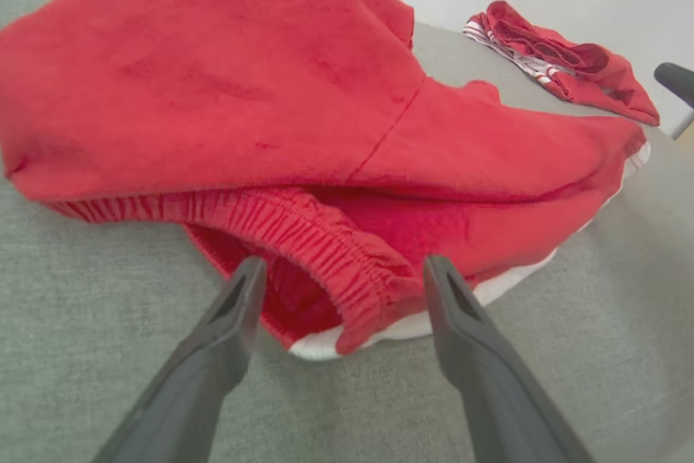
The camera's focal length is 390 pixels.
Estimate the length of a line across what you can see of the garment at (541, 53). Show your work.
Real size ≈ 26.2 cm
Edges: (469, 20), (654, 106)
Size in the image = √((654 - 469)² + (106 - 20)²) = 204 px
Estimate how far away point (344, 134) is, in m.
0.153
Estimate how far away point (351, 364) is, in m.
0.150
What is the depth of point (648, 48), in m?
0.888
